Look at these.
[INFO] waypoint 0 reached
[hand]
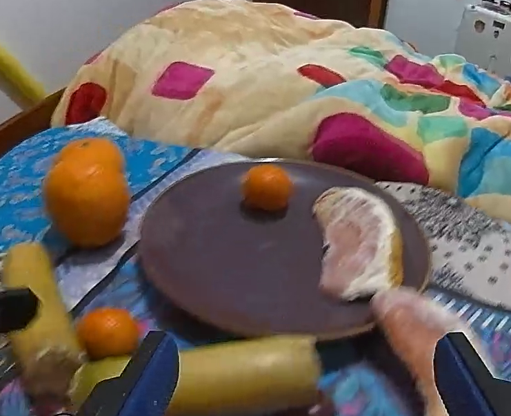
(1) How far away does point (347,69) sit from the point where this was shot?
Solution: 78 cm
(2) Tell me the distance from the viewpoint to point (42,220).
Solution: 32 cm
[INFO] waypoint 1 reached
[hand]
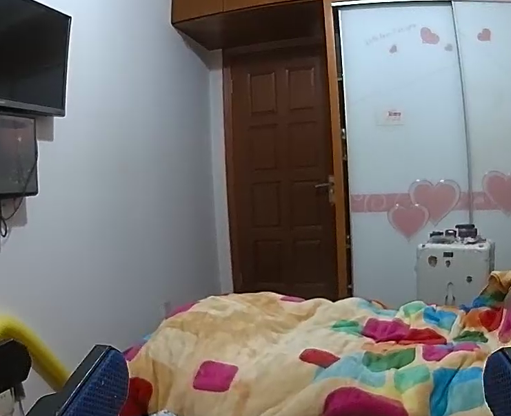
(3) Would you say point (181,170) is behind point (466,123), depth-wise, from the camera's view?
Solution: yep
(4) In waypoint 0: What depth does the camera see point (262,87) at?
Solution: 64 cm
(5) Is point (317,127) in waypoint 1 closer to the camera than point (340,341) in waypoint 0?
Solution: nope
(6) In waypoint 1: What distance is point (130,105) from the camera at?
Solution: 221 cm
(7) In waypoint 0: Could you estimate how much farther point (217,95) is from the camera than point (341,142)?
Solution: 13 cm
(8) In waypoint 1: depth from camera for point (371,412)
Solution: 66 cm
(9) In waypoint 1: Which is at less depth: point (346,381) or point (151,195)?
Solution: point (346,381)
